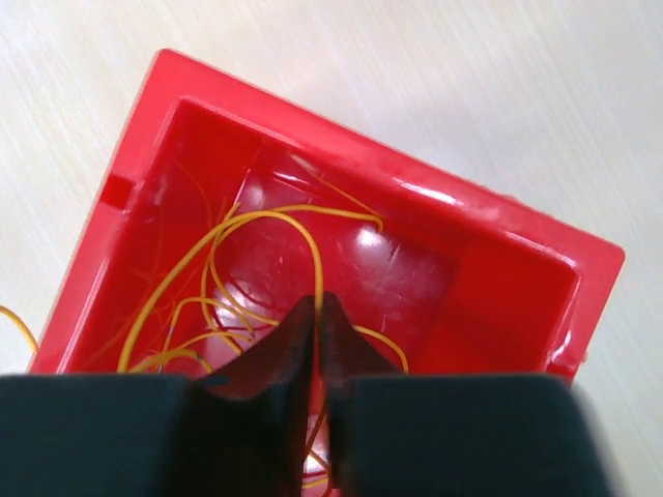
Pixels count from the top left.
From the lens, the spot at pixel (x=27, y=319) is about 0.172 meters away.
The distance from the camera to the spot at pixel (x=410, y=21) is 0.176 meters.
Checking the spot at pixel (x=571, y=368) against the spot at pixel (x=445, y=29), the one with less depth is the spot at pixel (x=571, y=368).
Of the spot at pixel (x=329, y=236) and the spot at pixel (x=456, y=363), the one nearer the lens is the spot at pixel (x=456, y=363).
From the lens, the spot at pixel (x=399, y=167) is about 0.106 meters away.
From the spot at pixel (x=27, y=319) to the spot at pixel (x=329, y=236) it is 0.134 meters.
